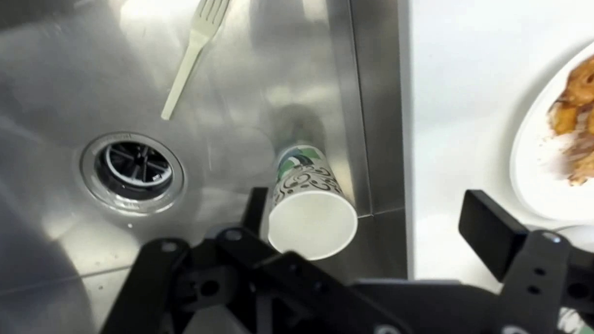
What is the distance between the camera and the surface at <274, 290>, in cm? The surface at <274, 290> sits about 8.7 centimetres away.
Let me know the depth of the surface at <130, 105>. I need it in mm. It's 383 millimetres away.
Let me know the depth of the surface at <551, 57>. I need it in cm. That's 22.2 centimetres.
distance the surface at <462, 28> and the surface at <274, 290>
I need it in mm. About 195 millimetres apart.
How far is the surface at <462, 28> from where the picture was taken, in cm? Approximately 21.0 centimetres.
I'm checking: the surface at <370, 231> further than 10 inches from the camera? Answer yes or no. yes
